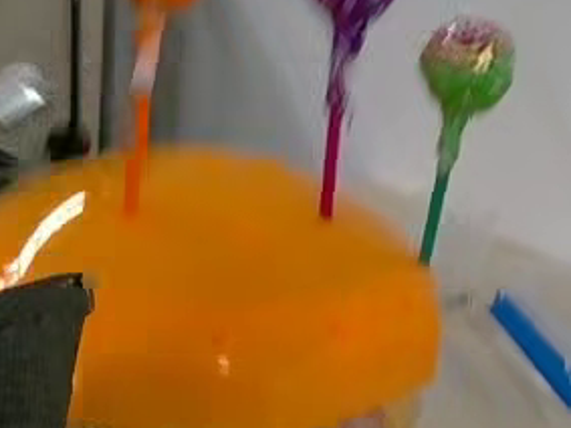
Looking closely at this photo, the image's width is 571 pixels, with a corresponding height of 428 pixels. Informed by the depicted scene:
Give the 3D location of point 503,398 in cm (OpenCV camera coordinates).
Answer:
(14.4, 12.2, 51.5)

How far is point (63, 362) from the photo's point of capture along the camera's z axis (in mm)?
94

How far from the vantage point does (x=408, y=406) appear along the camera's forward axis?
203mm

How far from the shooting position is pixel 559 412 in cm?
50.1

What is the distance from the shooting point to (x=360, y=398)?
18.4cm

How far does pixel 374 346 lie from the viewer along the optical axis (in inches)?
7.25

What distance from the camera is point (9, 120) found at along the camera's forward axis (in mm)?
486

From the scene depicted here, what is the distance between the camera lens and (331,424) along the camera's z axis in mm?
183

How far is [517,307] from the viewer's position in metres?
0.544

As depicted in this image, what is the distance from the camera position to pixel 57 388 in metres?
0.091
